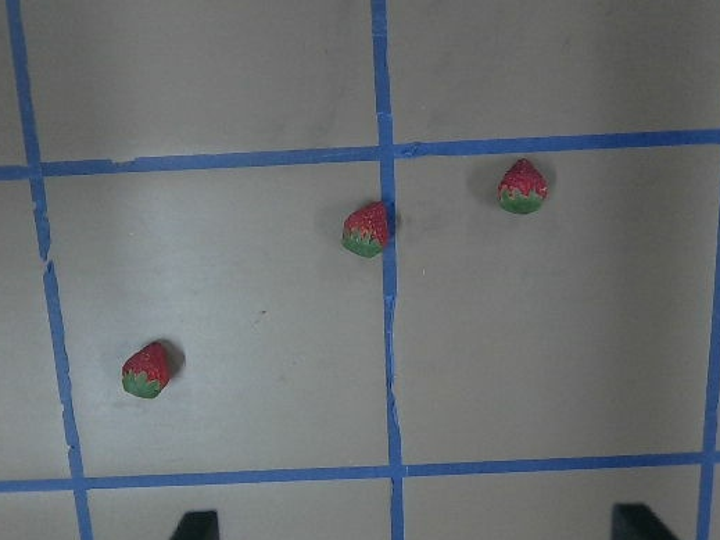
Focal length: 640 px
What distance separates the spot at (462, 231) from the camera?
45.6 centimeters
What distance separates the spot at (353, 315) from the camera?
46.7 centimeters
What distance separates the spot at (608, 412) from the camera?
47.9 centimeters
What distance separates the spot at (14, 221) from the camera?
45.5 centimeters
What distance separates the spot at (412, 394) from the camera?
47.7 centimeters
What distance separates the spot at (434, 22) from the camera?
43.2 centimeters
depth of the spot at (452, 304)
46.5 centimeters
